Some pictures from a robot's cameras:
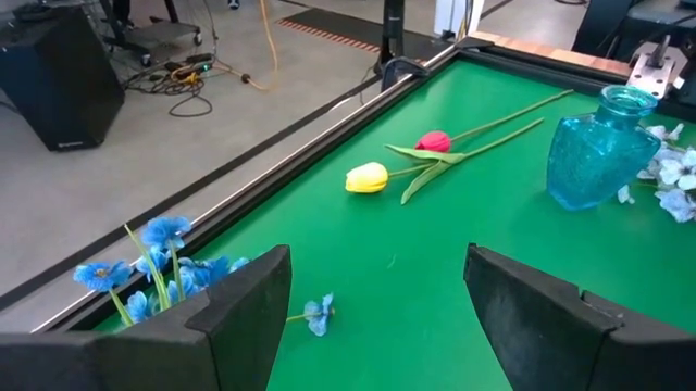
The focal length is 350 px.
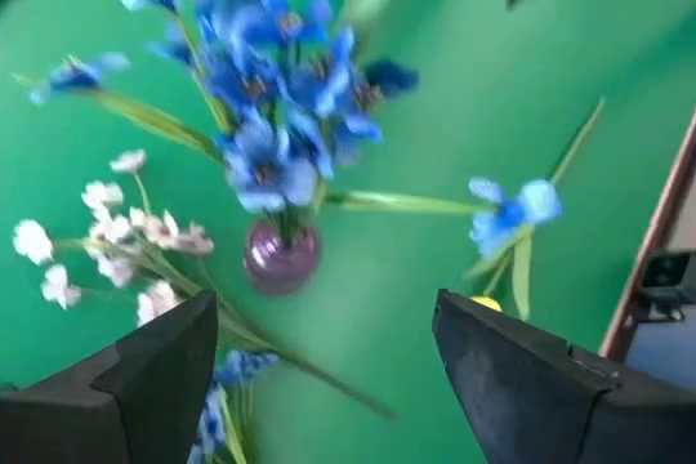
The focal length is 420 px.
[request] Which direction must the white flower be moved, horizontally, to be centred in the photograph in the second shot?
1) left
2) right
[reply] 2
